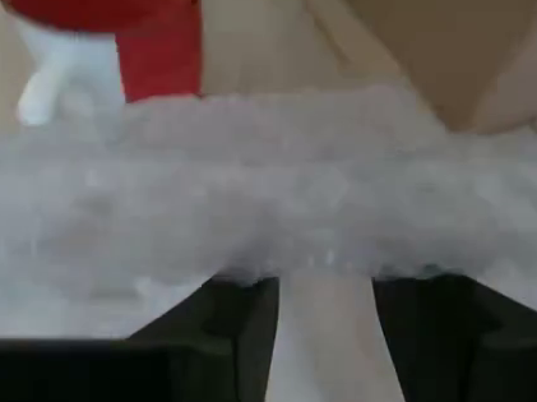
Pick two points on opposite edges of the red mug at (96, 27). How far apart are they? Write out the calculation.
Actual size ≈ 7.9 cm
Endpoints: (23, 39), (201, 12)
Size in the image = sqrt((201 - 23)^2 + (39 - 12)^2) = 180 px
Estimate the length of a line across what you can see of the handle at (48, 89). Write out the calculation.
Actual size ≈ 1.4 cm
Endpoints: (30, 81), (59, 94)
Size in the image = sqrt((59 - 30)^2 + (94 - 81)^2) = 32 px
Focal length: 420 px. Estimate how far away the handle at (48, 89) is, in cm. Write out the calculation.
Depth = focal length * actual size / size in the image = 420 * 1.4 / 32 = 18.4 cm
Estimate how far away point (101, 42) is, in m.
0.17
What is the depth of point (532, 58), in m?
0.26
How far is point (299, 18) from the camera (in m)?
0.38
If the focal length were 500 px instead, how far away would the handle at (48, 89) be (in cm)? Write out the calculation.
Depth = focal length * actual size / size in the image = 500 * 1.4 / 32 = 21.9 cm
